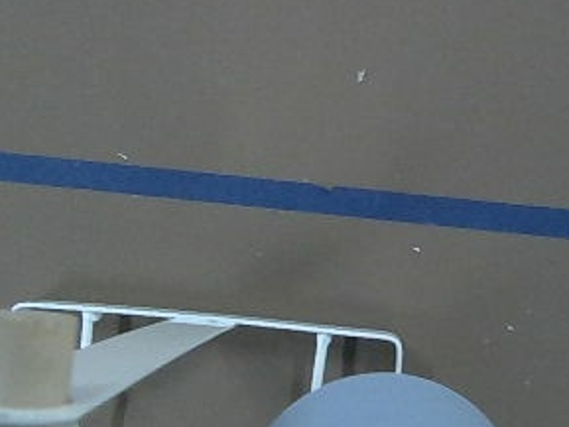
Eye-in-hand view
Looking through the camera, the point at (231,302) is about 31.6 centimeters away.
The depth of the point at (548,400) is 30.3 centimeters.
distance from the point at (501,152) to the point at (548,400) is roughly 8.6 centimeters
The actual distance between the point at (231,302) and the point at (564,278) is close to 11.4 centimeters.
